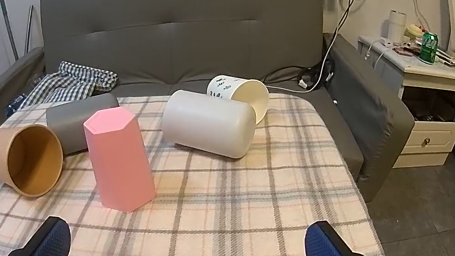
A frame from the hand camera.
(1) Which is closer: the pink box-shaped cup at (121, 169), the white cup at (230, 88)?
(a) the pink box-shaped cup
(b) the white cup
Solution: a
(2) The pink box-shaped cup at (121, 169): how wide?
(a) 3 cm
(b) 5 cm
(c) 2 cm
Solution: b
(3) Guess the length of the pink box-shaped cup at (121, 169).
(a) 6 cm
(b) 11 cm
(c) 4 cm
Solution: b
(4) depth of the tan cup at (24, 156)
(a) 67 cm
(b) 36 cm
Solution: b
